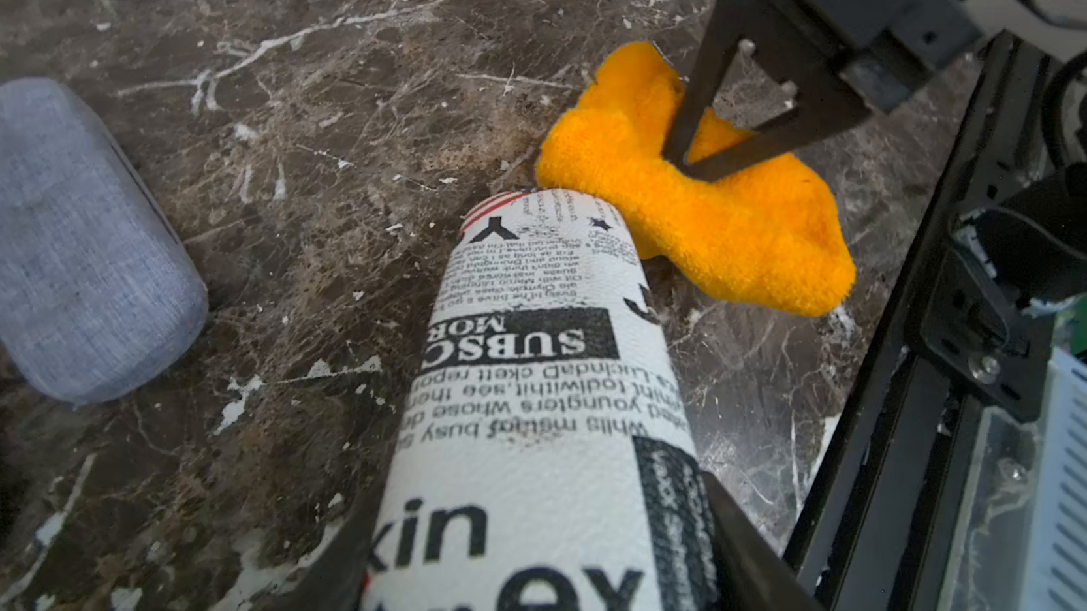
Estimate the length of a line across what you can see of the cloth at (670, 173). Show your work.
Actual size ≈ 13.2 cm
Edges: (578, 102), (839, 304)
Size in pixels = √((839 − 578)² + (304 − 102)²) = 330 px
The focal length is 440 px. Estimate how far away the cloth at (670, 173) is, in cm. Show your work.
Distance = focal length × actual size ÷ size in pixels = 440 × 13.2 ÷ 330 = 17.6 cm
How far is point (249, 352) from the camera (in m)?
0.200
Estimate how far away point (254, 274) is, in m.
0.216
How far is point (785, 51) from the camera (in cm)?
15.4
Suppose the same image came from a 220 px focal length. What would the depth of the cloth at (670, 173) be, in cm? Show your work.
Distance = focal length × actual size ÷ size in pixels = 220 × 13.2 ÷ 330 = 8.8 cm
